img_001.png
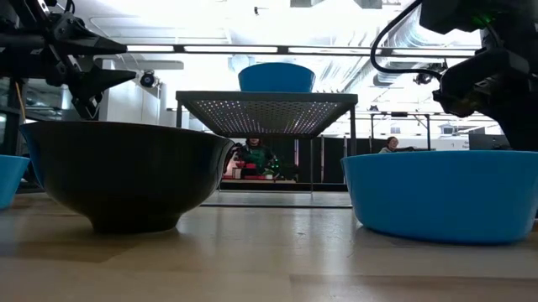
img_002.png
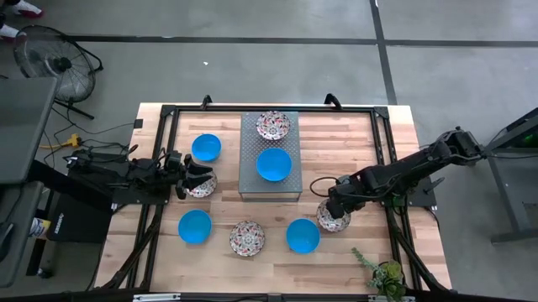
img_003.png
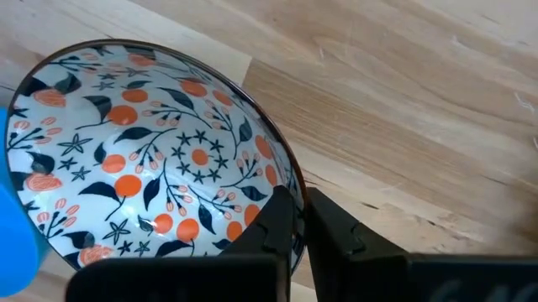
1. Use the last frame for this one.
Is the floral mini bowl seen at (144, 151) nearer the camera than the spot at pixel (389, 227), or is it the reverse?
The floral mini bowl seen at (144, 151)
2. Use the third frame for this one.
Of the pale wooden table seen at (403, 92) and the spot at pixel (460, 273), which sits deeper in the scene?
The pale wooden table seen at (403, 92)
